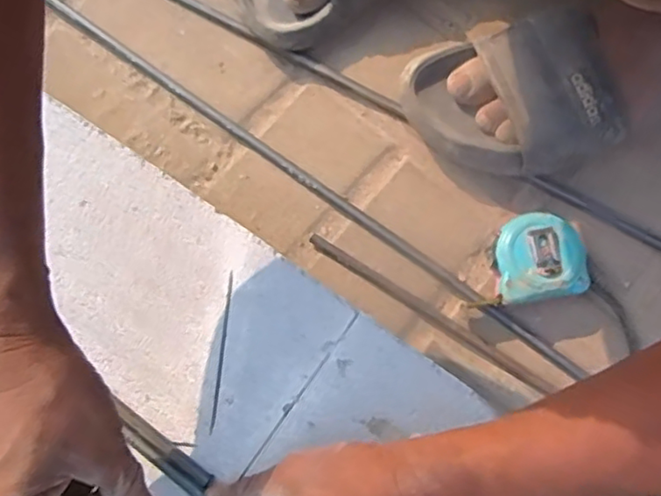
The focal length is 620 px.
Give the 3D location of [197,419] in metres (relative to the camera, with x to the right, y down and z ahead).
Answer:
(-0.084, 0.108, 0.391)

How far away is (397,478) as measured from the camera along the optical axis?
12.56 inches

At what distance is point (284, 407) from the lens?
0.393 m

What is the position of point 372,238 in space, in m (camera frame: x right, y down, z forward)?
(0.033, -0.007, 0.497)

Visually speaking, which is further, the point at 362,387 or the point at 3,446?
the point at 362,387

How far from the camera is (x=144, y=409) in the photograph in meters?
0.395

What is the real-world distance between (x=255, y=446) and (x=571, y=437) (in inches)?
7.43

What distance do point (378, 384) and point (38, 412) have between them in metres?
0.205

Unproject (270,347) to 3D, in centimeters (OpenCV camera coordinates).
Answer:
(-3.9, 6.5, 40.4)

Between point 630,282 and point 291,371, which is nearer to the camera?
point 291,371

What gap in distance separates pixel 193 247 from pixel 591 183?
314 mm

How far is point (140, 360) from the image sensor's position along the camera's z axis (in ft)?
1.320

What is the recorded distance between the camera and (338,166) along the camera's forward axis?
1.706 feet

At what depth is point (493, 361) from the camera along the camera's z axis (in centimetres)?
47.3

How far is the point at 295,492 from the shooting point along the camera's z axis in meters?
0.330

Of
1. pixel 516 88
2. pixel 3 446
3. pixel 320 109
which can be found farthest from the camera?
pixel 320 109

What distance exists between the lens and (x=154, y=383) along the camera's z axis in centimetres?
39.8

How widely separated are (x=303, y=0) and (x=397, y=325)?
0.907 feet

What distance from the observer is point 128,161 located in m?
0.439

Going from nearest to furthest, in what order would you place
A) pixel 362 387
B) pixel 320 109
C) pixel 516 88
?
pixel 362 387
pixel 516 88
pixel 320 109

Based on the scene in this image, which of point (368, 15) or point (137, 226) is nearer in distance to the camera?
point (137, 226)

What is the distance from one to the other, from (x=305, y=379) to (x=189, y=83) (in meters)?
0.282

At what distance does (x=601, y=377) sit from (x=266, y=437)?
0.198 metres
